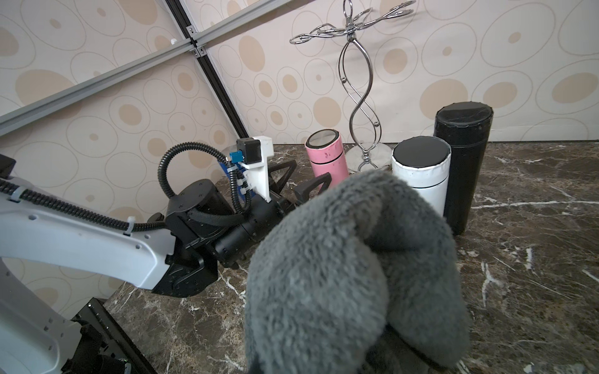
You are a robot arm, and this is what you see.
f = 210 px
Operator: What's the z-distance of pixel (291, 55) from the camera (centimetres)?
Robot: Approx. 65.2cm
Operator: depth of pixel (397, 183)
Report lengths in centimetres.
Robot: Approx. 6.5cm
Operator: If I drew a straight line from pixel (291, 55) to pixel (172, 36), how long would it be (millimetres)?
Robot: Approx. 424mm
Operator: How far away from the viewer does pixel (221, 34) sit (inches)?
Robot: Approx. 26.7in
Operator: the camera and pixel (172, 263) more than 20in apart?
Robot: No
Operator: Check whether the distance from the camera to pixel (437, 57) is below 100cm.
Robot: Yes
